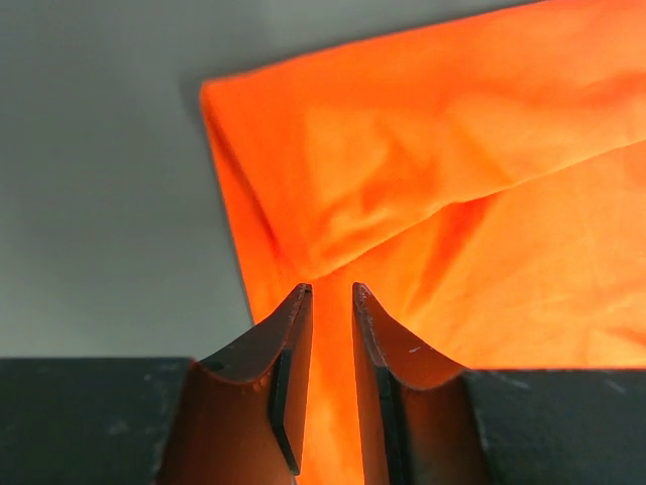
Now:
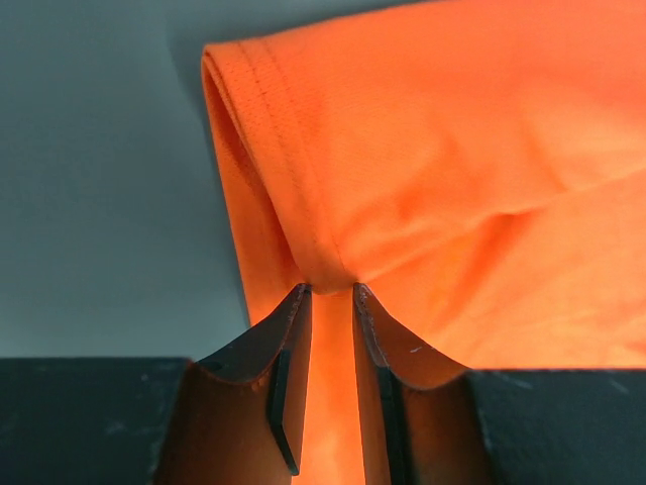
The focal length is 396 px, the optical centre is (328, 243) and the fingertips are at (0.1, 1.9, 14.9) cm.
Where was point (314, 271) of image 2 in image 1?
[299, 259]
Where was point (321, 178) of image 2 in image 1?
[295, 177]
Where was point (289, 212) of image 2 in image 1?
[273, 209]
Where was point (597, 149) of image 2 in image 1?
[533, 148]
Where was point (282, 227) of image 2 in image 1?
[269, 222]
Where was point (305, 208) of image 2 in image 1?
[286, 205]
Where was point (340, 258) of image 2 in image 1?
[319, 246]
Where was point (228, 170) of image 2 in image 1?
[225, 174]
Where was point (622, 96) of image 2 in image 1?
[546, 104]
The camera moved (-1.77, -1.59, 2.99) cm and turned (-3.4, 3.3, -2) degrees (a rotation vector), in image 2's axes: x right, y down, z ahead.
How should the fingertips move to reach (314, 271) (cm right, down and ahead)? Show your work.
Match in image 1: (299, 259)
Lens distortion: small
With the camera's turn undone = (299, 259) rotated by (3.4, -3.3, 2) degrees = (276, 234)
Disparity in x = 276 − 314 = -38 px
Pixels from centre = 276 − 328 = -52 px
Depth = (focal length × move right − pixels from centre × move ahead) ÷ disparity = (396 × (-1.77) − (-52) × 2.99) ÷ (-38) = (-700.92 − (-155.48)) ÷ (-38) = -545.44 ÷ (-38) = 14.4 cm
Right of the camera = (x − centre x) × depth ÷ focal length = (314 − 328) × 14.4 ÷ 396 = -0.5 cm
Down from the camera = (y − centre y) × depth ÷ focal length = (271 − 243) × 14.4 ÷ 396 = 1.0 cm
Offset = (right, down, depth) − fingertips = (-0.5, 1.0, 14.4) − (0.1, 1.9, 14.9) = (-0.6, -0.9, -0.5) cm
Is that point where the fingertips would close? yes
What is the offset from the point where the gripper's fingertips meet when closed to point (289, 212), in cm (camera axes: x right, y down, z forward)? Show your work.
Match in image 1: (273, 209)
Lens distortion: small
With the camera's turn undone = (273, 209) rotated by (3.4, -3.3, 2) degrees = (251, 182)
Disparity in x = 251 − 289 = -38 px
Pixels from centre = 251 − 328 = -77 px
Depth = (focal length × move right − pixels from centre × move ahead) ÷ disparity = (396 × (-1.77) − (-77) × 2.99) ÷ (-38) = (-700.92 − (-230.23)) ÷ (-38) = -470.69 ÷ (-38) = 12.4 cm
Right of the camera = (x − centre x) × depth ÷ focal length = (289 − 328) × 12.4 ÷ 396 = -1.2 cm
Down from the camera = (y − centre y) × depth ÷ focal length = (212 − 243) × 12.4 ÷ 396 = -1.0 cm
Offset = (right, down, depth) − fingertips = (-1.2, -1.0, 12.4) − (0.1, 1.9, 14.9) = (-1.3, -2.9, -2.5) cm
Is that point where the fingertips would close? no
